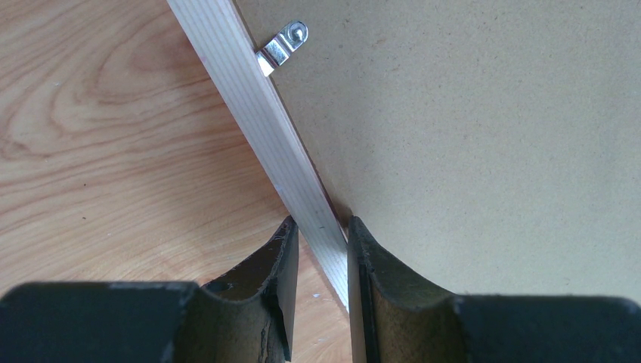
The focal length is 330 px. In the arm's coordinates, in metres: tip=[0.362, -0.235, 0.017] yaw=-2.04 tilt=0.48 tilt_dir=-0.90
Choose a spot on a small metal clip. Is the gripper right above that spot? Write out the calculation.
Small metal clip: pixel (290, 38)
Where the gripper would land: (323, 222)
Offset right in the image ≈ -0.013 m
Offset up in the image ≈ 0.077 m
Image right, in the arm's axes = (cos(yaw), sin(yaw)) = (cos(-2.04), sin(-2.04)) = (-0.452, -0.892)
Image up, in the arm's axes = (-sin(yaw), cos(yaw)) = (0.892, -0.452)
Move = offset right * image right + offset up * image up = -0.013 * (-0.452, -0.892) + 0.077 * (0.892, -0.452) = (0.075, -0.023) m
Goal = tip + move = (0.362, -0.235) + (0.075, -0.023) = (0.437, -0.258) m
Length of the move = sqrt(0.075^2 + (-0.023)^2) = 0.078 m
Lined up (within 0.02 m)? 0.078 >= 0.02, so no
